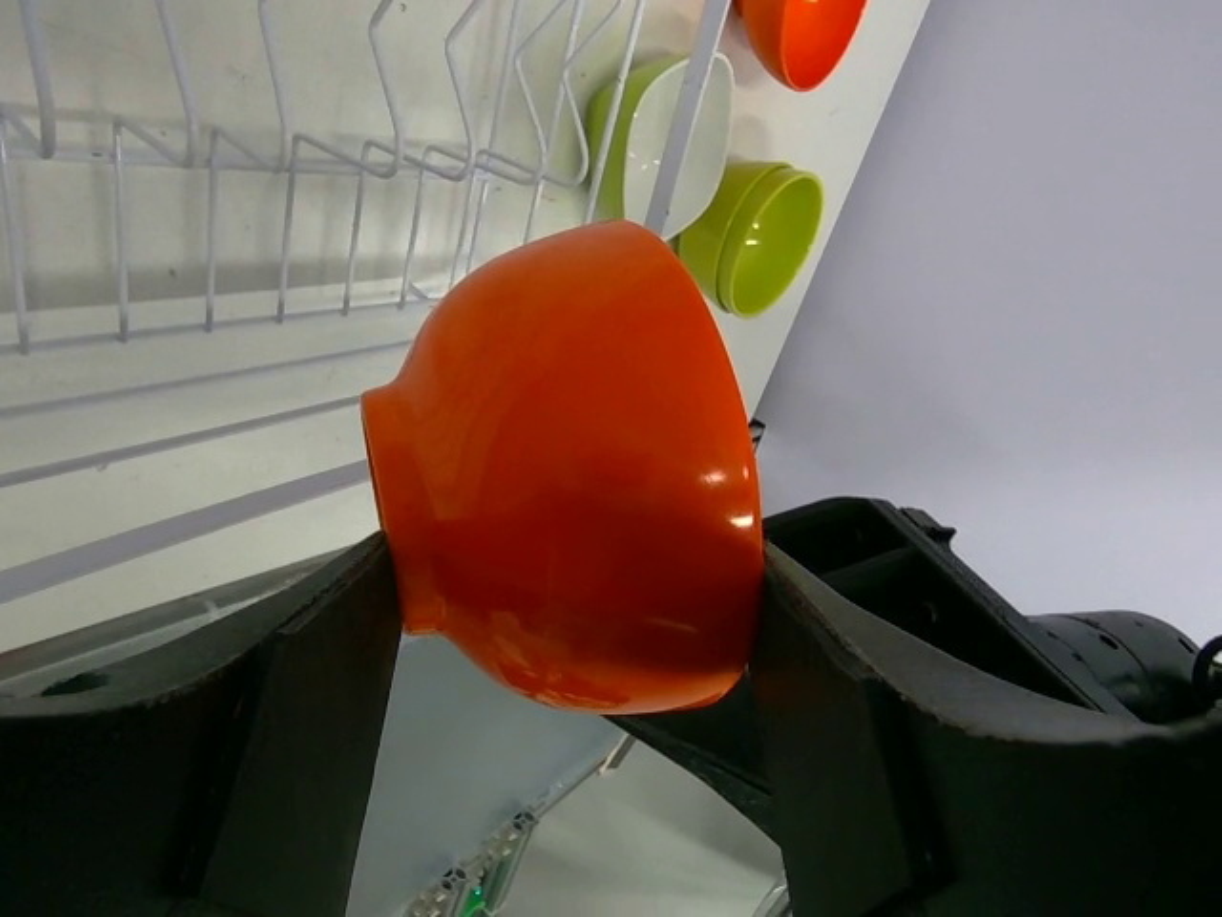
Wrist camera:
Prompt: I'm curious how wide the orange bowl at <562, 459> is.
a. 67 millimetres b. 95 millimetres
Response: a

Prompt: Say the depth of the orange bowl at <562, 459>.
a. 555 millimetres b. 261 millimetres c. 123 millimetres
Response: c

